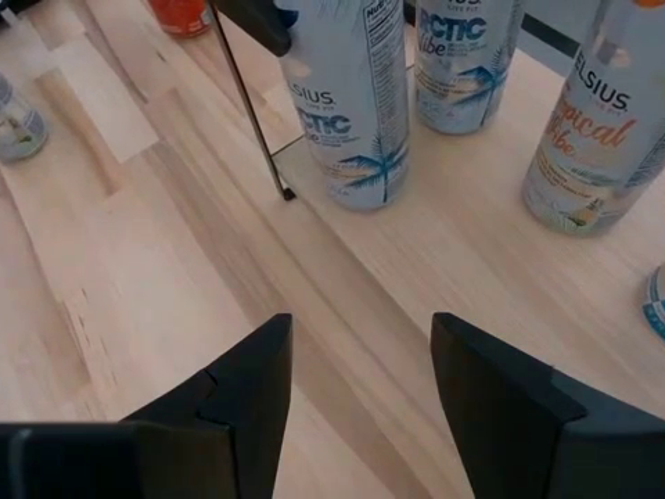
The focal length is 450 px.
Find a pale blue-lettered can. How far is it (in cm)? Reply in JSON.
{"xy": [342, 63], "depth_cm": 18.1}
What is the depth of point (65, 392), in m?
0.30
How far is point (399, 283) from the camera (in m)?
0.26
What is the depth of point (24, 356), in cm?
32.0
